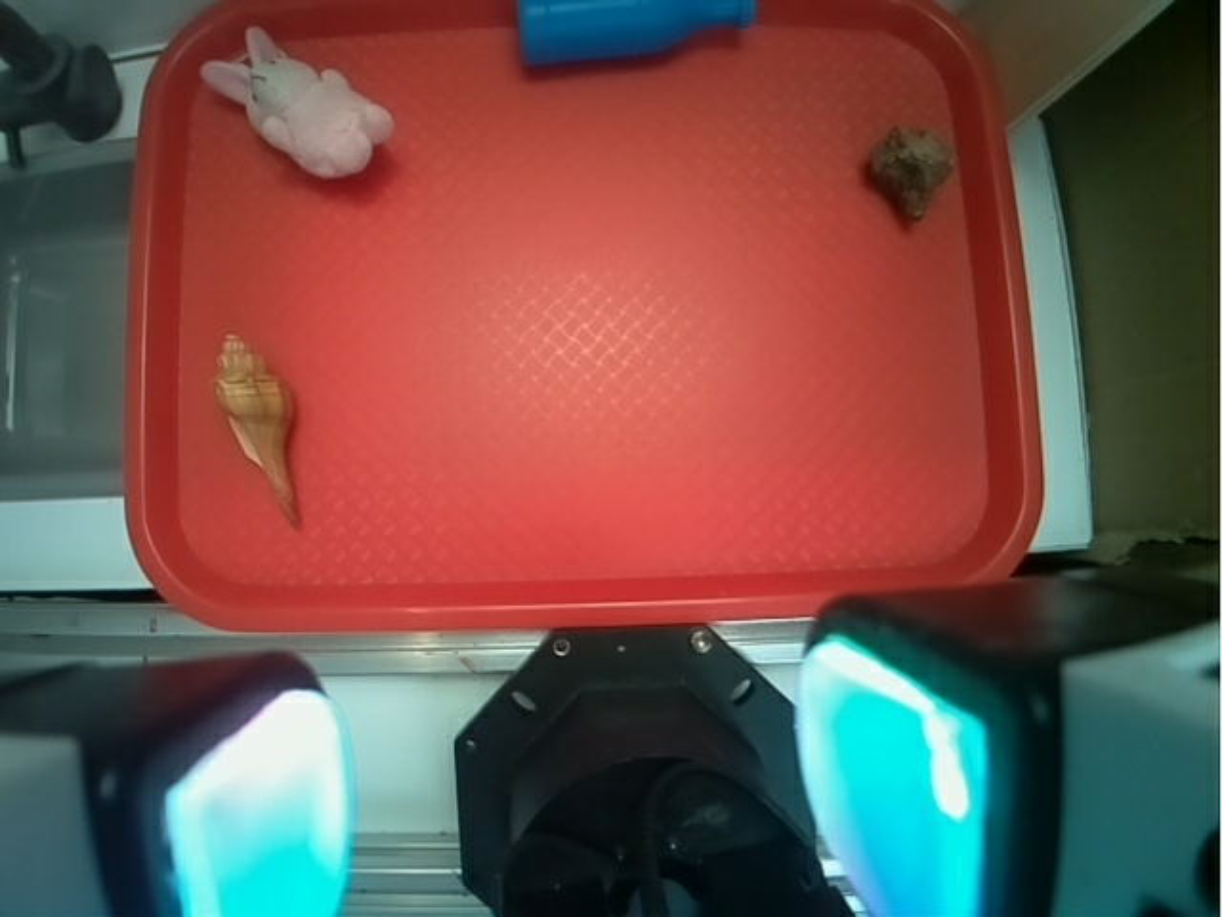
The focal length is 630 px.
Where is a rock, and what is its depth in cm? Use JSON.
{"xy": [915, 169], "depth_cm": 28.0}
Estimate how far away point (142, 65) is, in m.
0.30
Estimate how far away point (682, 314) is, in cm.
29.1
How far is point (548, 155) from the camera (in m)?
0.29
